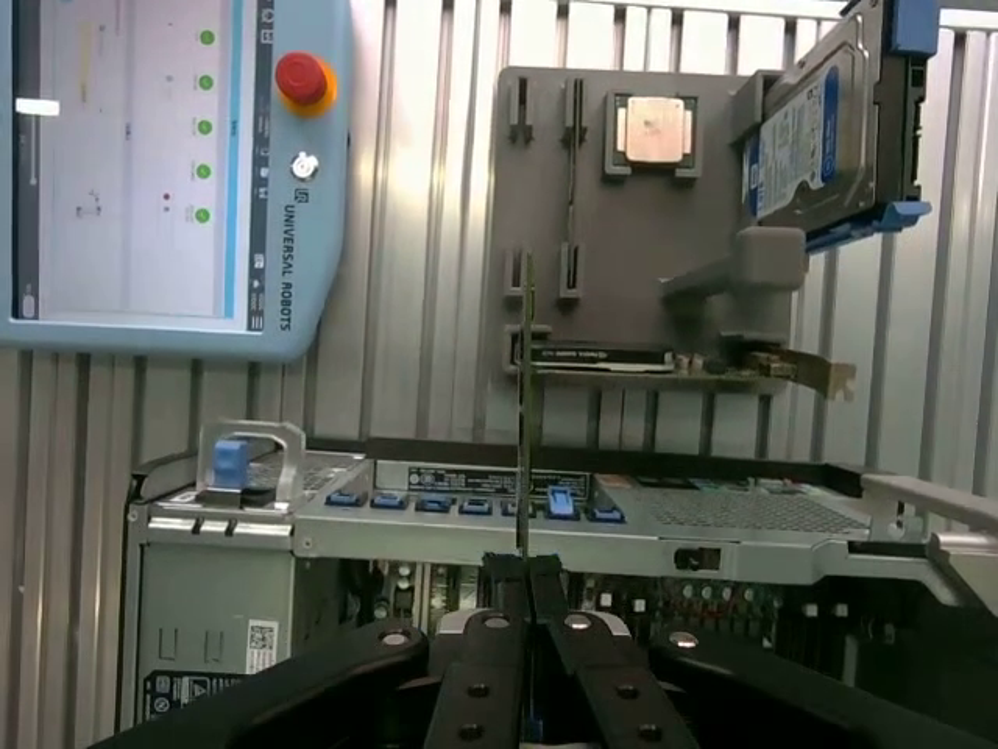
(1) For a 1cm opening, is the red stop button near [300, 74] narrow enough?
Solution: No
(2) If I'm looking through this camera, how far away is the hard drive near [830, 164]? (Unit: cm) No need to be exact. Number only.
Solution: 31
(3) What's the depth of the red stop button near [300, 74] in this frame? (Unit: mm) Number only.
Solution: 362
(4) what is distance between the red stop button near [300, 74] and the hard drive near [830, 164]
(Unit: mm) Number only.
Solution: 300
